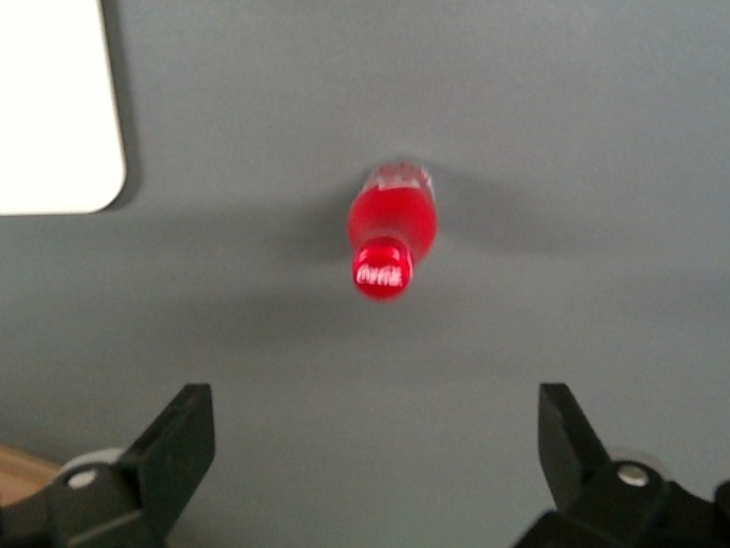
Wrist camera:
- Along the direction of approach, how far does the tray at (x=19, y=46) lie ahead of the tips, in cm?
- Around 27.1 cm forward.
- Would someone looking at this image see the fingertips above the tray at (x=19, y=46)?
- No.
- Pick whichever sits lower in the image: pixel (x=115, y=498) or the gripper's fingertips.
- In the image, pixel (x=115, y=498) appears lower than the gripper's fingertips.
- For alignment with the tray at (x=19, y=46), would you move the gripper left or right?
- I'm going with left.
